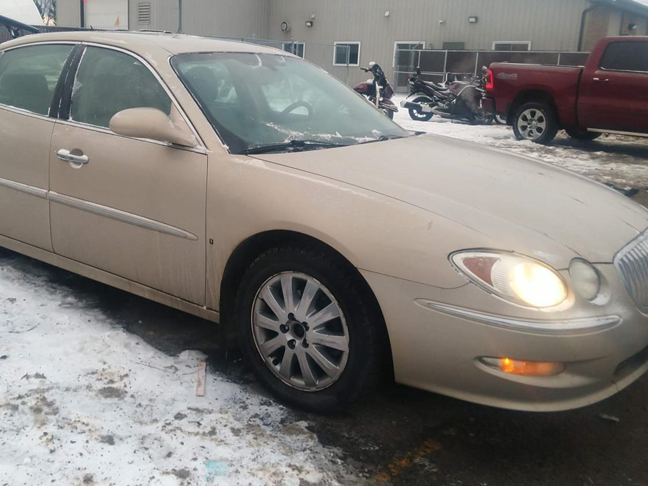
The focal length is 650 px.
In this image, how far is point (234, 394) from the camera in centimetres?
290

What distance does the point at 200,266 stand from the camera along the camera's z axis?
299cm

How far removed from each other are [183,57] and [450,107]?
12.1 metres

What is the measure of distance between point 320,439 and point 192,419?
536 millimetres

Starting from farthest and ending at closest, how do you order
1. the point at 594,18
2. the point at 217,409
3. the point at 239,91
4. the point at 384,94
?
1. the point at 594,18
2. the point at 384,94
3. the point at 239,91
4. the point at 217,409

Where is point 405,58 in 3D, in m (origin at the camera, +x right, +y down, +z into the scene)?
(3.03, -6.90, 24.12)

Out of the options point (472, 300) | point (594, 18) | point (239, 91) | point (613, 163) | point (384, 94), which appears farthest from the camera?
point (594, 18)

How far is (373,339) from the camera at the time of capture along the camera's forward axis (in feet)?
8.32

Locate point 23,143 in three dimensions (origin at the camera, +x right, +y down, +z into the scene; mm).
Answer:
(-1723, -570, 3619)

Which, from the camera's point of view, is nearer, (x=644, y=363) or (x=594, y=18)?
(x=644, y=363)

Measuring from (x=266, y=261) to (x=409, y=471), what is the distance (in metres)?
1.01

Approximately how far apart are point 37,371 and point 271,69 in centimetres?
205

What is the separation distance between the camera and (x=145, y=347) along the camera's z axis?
327 cm

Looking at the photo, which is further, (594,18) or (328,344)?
(594,18)

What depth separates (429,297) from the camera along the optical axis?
240cm

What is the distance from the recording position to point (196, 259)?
9.82ft

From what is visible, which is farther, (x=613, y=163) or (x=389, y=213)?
(x=613, y=163)

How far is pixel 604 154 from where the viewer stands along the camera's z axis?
11.0 metres

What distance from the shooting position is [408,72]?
947 inches

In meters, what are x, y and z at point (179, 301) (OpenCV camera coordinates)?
(-0.71, 0.28, 3.14)

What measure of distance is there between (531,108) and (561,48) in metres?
11.5

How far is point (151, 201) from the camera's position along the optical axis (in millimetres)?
3083

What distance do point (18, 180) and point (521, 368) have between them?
114 inches
